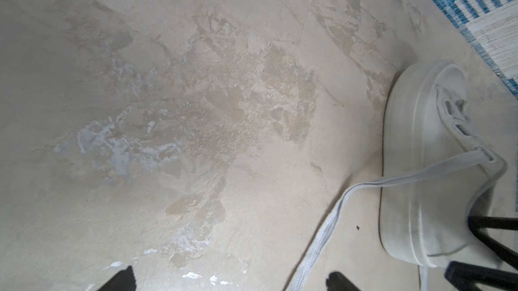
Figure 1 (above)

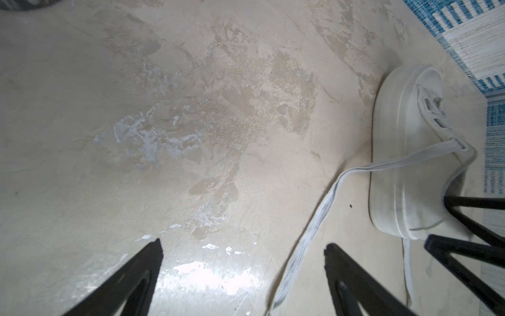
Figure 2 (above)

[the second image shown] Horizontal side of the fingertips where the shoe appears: right
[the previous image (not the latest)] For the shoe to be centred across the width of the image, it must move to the left.
